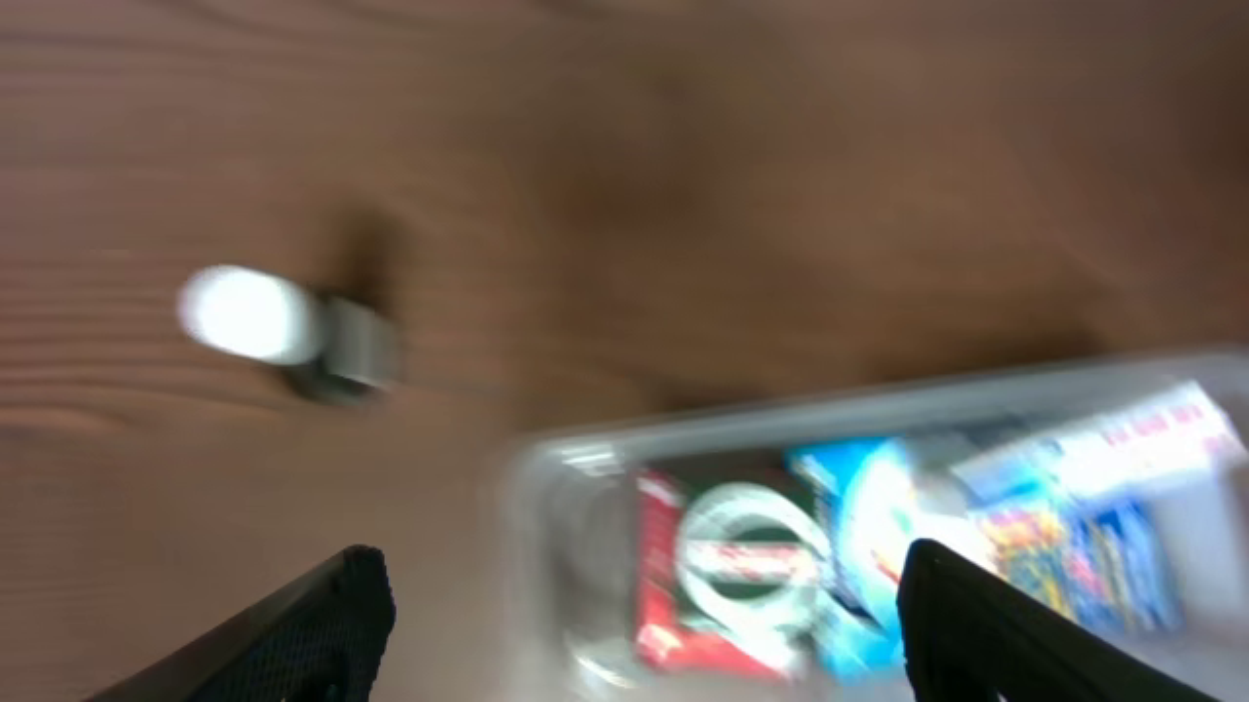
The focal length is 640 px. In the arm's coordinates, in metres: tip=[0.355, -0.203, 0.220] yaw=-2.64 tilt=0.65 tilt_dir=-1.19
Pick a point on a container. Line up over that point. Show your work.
Container: at (570, 496)
Spot straight below the gripper: (584, 504)
Offset right in the picture ≈ -0.007 m
Offset up in the picture ≈ 0.004 m
Picture right, in the arm's axes = (cos(yaw), sin(yaw)) = (cos(-2.64), sin(-2.64)) = (-0.877, -0.481)
Picture up, in the arm's axes = (-sin(yaw), cos(yaw)) = (0.481, -0.877)
Move = offset right × picture right + offset up × picture up = -0.007 × (-0.877, -0.481) + 0.004 × (0.481, -0.877) = (0.008, 0.000) m
New position = tip + move = (0.355, -0.203) + (0.008, 0.000) = (0.363, -0.203) m
Length of the move = √(0.008² + 0.000²) = 0.008 m
Lined up before the move (within 0.02 m)? 0.008 < 0.02, so yes
